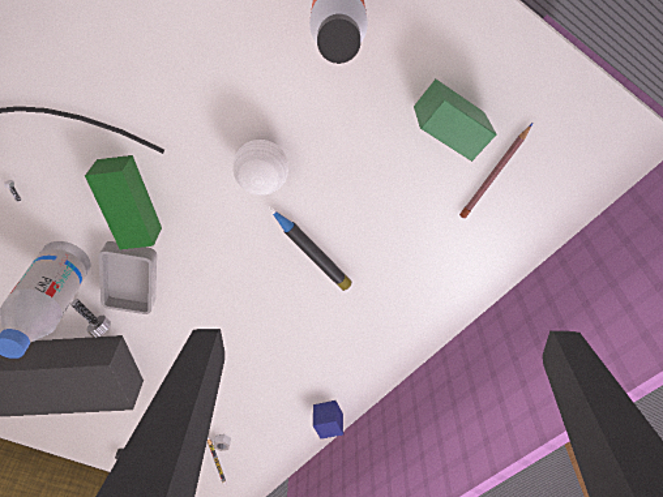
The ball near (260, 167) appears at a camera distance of 50.7 centimetres.
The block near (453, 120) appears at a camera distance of 47.6 centimetres.
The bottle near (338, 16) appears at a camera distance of 34.7 centimetres.
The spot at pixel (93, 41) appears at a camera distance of 48.4 centimetres.
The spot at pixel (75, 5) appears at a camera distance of 46.5 centimetres.
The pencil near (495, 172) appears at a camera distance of 56.0 centimetres.
